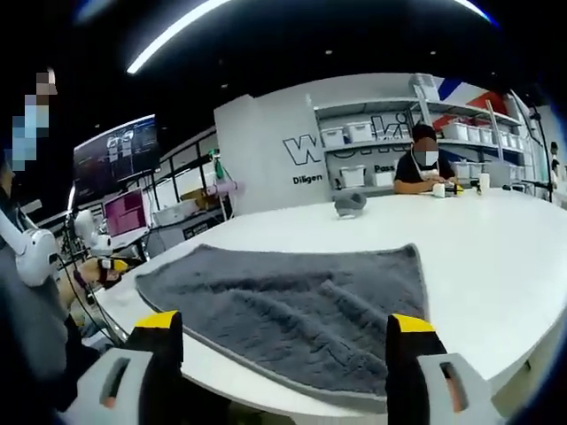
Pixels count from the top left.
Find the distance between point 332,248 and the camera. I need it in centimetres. 47.4 centimetres
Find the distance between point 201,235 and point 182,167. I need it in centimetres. 372.5 centimetres
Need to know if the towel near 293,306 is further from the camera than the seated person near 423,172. No
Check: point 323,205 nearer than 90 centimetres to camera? No
